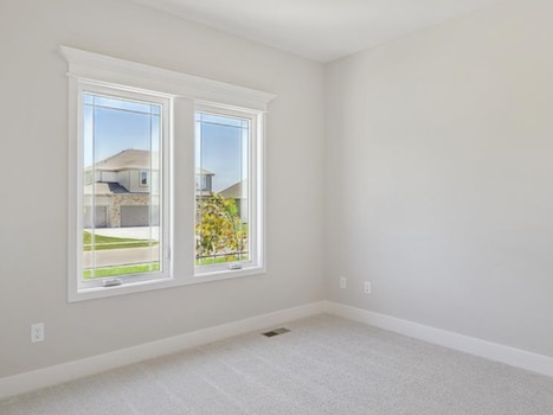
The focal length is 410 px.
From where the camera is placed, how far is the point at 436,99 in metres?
3.61

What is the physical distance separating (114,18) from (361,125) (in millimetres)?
2465

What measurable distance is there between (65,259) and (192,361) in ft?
3.92

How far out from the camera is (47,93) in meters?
2.68

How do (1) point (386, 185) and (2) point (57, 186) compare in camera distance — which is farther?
(1) point (386, 185)

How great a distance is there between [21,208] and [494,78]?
3.53 metres

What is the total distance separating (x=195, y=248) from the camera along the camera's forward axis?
142 inches

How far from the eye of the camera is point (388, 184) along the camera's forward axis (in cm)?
397

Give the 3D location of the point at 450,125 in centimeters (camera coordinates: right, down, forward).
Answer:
(147, -70, 352)

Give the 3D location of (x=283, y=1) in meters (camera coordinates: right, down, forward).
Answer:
(0.05, -1.58, 3.12)

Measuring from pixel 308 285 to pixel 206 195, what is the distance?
5.01 ft

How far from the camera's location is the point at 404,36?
3803 mm

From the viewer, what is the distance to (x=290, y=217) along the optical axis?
14.0 ft

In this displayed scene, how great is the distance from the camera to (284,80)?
13.7 ft

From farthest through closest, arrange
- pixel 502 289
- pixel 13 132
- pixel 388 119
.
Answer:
pixel 388 119 > pixel 502 289 > pixel 13 132

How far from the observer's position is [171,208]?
3360 millimetres

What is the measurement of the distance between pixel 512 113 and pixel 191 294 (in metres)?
2.90

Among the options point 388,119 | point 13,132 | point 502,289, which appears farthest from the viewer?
point 388,119

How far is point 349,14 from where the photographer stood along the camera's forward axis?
11.0ft

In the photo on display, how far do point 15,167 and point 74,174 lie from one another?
1.15ft

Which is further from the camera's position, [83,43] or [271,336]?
[271,336]

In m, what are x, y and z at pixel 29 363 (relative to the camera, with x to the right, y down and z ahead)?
(-1.60, 1.01, 2.62)
